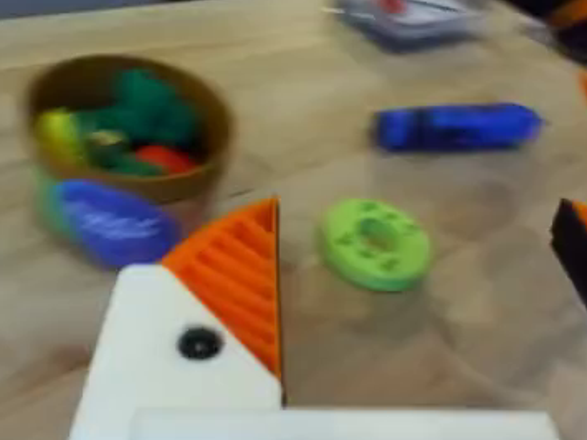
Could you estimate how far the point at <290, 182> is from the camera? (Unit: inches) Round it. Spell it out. twenty-one inches
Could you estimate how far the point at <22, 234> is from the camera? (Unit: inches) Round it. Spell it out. sixteen inches
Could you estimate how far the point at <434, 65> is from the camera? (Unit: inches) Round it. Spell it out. thirty-one inches
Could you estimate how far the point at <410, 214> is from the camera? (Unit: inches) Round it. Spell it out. twenty-two inches
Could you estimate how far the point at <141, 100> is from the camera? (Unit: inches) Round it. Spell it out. sixteen inches
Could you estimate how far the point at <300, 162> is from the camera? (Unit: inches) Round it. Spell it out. twenty-two inches
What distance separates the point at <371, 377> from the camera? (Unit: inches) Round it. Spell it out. sixteen inches
